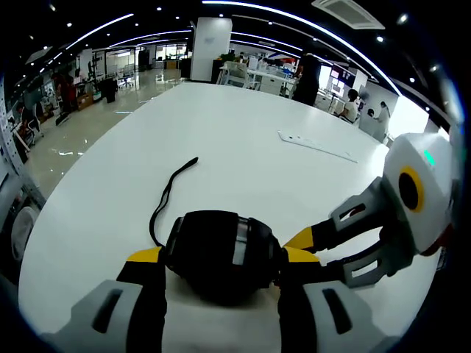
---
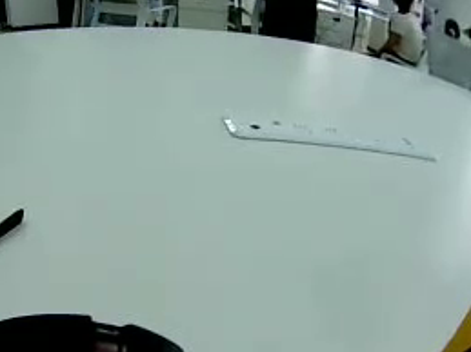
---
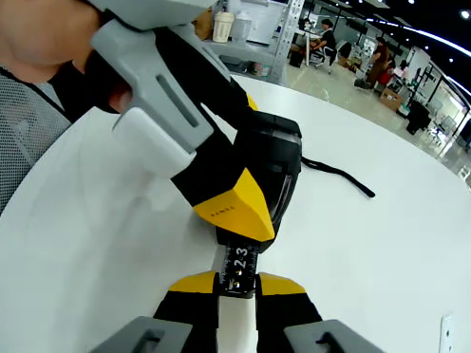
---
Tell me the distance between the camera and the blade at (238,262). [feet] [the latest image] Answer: 0.4 ft.
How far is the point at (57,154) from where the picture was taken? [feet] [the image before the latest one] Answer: 1.0 ft.
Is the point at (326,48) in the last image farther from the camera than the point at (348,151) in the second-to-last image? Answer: Yes.
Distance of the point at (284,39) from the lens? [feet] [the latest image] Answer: 2.2 ft.
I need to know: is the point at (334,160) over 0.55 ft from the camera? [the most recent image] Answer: Yes.
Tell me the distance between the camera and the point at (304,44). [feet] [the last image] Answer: 10.0 ft.
